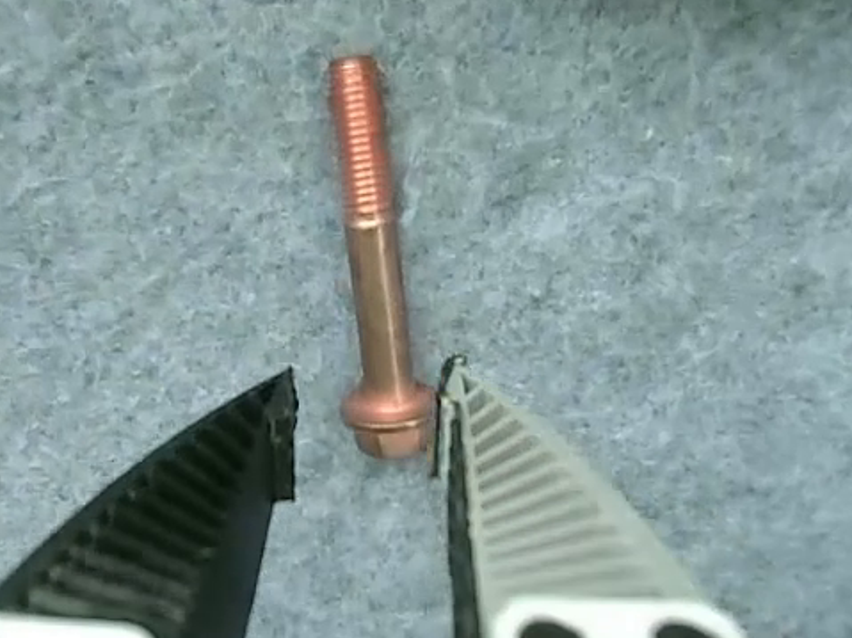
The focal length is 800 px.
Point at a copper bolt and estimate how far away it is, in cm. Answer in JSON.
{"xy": [372, 246], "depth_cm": 14.7}
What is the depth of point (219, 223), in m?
0.157
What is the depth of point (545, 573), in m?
0.082
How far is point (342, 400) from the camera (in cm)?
15.9
